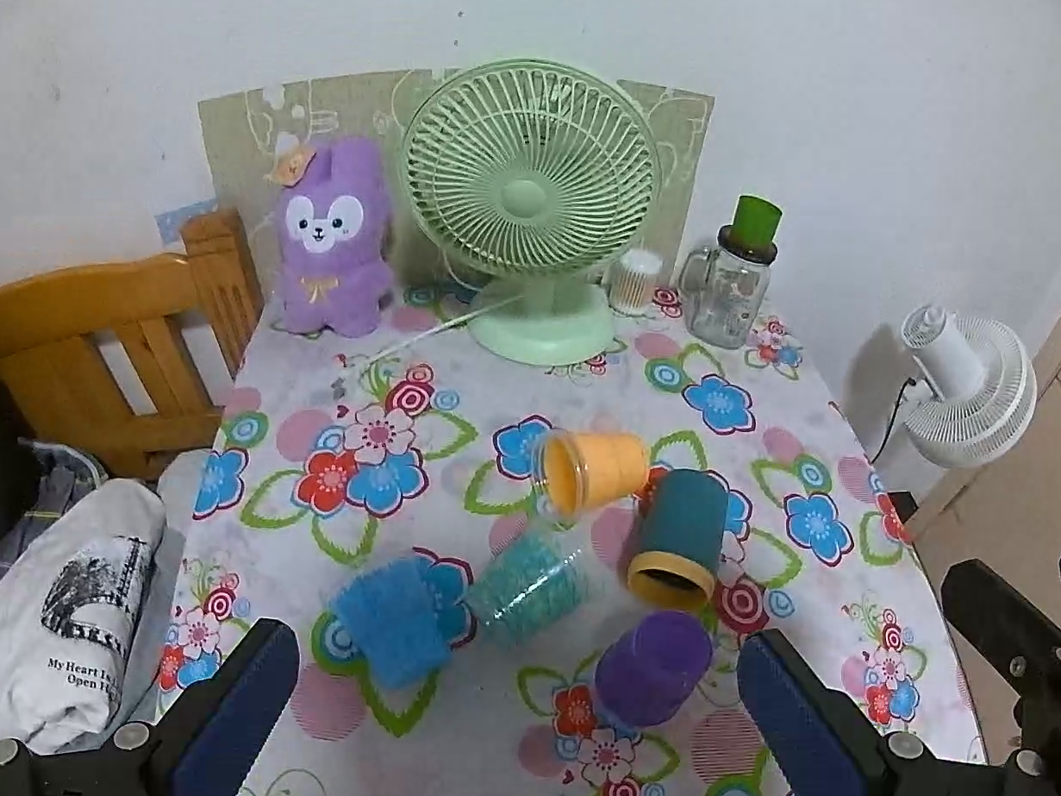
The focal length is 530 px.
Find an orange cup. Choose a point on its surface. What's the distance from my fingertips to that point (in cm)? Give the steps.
Where the fingertips would meet: pixel (513, 610), depth ≈ 13.1 cm
Orange cup: pixel (583, 472), depth ≈ 40.1 cm
Forward = object depth - fingertip depth = 40.1 - 13.1 = 27.0 cm
Right of the fingertips ≈ 5.3 cm
Down from the fingertips ≈ -3.5 cm
Total distance = sqrt(forward^2 + right^2 + down^2) = sqrt(27.0^2 + 5.3^2 + (-3.5)^2) = 27.7 cm
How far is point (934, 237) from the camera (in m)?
0.63
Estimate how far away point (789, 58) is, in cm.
43.0
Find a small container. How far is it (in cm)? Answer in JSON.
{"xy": [727, 277], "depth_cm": 54.4}
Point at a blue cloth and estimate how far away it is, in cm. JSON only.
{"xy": [387, 608], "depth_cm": 32.8}
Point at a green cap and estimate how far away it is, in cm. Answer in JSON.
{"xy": [756, 218], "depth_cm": 48.8}
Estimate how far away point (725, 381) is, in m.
0.58
